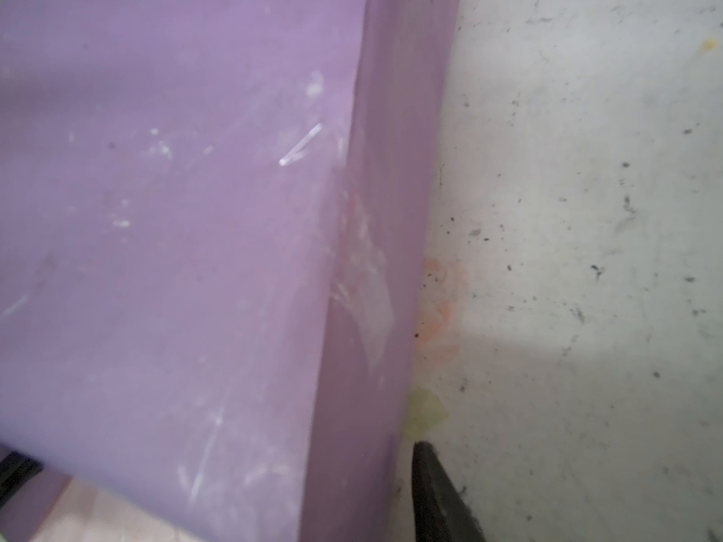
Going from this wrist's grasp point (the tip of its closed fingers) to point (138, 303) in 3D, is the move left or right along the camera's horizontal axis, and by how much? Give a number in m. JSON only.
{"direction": "left", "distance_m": 0.041}

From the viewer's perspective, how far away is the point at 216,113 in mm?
67

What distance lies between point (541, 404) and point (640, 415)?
0.096ft

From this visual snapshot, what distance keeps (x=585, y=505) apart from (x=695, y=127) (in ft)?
0.435

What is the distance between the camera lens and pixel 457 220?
0.413 ft

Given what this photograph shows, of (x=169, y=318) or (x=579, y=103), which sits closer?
(x=169, y=318)

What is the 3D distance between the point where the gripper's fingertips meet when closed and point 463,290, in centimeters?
6.7

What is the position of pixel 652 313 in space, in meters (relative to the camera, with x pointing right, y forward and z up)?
(0.099, 0.099, -0.014)

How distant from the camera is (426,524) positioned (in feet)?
0.229

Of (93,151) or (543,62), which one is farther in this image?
(543,62)

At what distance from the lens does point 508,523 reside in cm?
9.3

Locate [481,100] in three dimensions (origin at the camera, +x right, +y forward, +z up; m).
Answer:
(0.054, 0.138, 0.071)

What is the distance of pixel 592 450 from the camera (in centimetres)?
9.3

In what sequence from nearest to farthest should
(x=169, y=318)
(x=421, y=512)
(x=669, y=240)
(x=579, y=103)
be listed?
(x=169, y=318) → (x=421, y=512) → (x=669, y=240) → (x=579, y=103)

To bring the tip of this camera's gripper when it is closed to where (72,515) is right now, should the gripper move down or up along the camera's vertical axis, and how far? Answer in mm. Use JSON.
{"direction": "down", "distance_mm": 50}

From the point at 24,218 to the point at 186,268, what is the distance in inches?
1.70

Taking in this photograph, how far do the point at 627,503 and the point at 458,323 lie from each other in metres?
0.071

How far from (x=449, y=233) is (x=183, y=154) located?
0.312 ft

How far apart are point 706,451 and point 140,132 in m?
0.174

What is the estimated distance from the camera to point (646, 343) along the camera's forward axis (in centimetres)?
9.7

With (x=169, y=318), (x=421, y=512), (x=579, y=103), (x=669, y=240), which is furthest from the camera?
(x=579, y=103)

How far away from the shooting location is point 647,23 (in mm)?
127

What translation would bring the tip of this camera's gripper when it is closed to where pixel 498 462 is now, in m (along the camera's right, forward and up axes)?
(0.045, 0.007, -0.006)

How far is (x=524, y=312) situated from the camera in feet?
0.359

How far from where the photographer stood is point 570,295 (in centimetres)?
10.7

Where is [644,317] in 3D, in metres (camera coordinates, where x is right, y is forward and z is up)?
(0.097, 0.099, -0.015)

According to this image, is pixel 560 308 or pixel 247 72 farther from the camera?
pixel 560 308
